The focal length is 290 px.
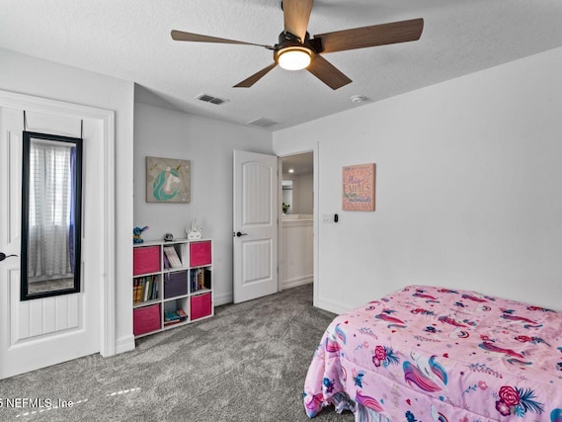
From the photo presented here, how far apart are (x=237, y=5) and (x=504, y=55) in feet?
6.61

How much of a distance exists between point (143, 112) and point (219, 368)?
109 inches

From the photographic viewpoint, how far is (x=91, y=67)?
7.97ft

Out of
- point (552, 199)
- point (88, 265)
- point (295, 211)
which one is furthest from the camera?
point (295, 211)

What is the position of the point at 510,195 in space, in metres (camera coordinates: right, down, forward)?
(1.83, -0.13, 2.29)

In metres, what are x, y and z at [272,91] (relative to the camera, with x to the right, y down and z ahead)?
(-0.09, -1.19, 2.87)

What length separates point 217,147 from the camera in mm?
3915

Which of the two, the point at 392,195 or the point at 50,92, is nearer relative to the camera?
the point at 50,92

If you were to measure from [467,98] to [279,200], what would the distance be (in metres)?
2.66

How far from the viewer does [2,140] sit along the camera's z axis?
218 cm

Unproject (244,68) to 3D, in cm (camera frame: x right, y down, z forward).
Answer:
(-30, -119, 240)

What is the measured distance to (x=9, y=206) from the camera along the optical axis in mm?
2205

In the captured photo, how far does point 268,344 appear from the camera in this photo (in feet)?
9.01

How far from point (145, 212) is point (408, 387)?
2992 millimetres

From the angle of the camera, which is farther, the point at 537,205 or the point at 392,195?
the point at 392,195

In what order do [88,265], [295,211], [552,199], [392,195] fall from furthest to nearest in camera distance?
[295,211] → [392,195] → [88,265] → [552,199]

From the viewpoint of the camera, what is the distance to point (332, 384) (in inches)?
69.7

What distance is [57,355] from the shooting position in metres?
2.41

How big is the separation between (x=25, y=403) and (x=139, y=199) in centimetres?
195

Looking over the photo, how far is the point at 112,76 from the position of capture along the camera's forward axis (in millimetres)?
2586

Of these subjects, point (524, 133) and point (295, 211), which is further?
point (295, 211)

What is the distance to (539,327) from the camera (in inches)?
68.2

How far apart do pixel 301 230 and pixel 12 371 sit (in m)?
3.68
